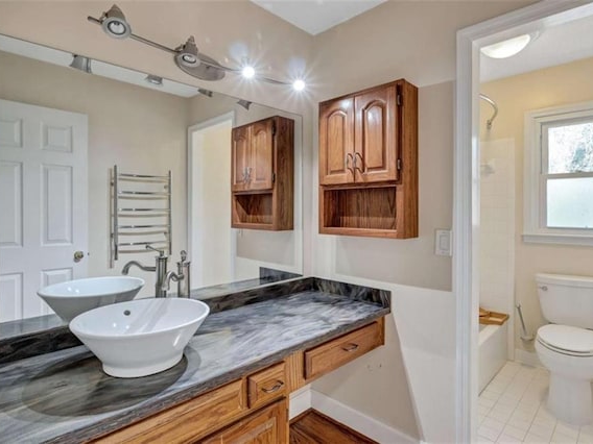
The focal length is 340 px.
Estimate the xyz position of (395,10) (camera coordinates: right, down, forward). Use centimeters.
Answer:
(53, -113, 180)

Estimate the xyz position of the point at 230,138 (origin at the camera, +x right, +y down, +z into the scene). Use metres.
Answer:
(-0.36, -0.46, 1.88)

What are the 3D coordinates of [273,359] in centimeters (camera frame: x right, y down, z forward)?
(-8, 49, 123)

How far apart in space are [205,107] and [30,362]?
1278 millimetres

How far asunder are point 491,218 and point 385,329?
5.57ft

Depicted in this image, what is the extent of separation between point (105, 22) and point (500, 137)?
9.55ft

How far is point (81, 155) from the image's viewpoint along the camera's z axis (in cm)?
140

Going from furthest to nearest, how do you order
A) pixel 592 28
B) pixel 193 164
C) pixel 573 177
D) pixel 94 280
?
1. pixel 573 177
2. pixel 592 28
3. pixel 193 164
4. pixel 94 280

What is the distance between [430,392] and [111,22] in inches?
84.7

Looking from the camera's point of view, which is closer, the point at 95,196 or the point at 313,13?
the point at 95,196

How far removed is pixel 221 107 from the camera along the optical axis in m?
1.81

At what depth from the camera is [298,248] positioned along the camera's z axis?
2.20 metres

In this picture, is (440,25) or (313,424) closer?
(440,25)

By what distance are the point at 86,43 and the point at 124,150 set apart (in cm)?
43

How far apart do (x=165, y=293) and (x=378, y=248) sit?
1120mm

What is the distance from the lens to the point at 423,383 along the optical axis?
1719 millimetres

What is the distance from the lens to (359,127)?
1747mm

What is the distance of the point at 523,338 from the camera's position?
2.76m

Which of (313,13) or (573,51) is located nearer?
(313,13)

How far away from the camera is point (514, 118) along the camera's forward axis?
2789 mm

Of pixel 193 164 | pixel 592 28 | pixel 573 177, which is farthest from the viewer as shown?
pixel 573 177

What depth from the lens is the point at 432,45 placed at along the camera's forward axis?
5.47 feet

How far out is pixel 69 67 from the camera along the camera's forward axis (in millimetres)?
1354
